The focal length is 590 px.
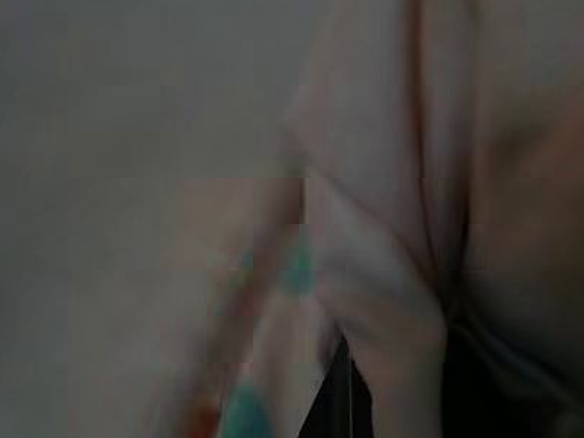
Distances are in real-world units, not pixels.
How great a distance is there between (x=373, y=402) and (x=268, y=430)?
0.029 meters

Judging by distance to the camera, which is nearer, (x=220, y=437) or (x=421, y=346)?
(x=421, y=346)

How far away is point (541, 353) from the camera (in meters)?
0.075

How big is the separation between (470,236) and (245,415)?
0.049 m

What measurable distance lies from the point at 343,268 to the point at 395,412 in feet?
0.063

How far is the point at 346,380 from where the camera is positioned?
72 millimetres

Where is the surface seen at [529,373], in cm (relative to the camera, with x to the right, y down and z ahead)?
(3.2, 2.1, 7.6)

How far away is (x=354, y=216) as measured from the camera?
0.253 feet

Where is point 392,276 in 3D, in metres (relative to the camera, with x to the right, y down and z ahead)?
(0.013, 0.007, 0.074)

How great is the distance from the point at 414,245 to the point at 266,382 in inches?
1.56

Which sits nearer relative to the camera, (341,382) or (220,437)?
(341,382)

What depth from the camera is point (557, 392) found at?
0.250ft

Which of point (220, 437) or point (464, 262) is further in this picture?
point (220, 437)

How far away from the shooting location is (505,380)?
77mm

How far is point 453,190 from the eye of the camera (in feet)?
0.245

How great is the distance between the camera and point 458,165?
2.92 inches

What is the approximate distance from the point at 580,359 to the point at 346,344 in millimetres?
31

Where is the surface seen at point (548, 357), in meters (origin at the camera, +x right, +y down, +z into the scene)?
(0.034, 0.018, 0.075)

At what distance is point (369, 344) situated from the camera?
0.073 m

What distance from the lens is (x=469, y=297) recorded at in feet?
0.251
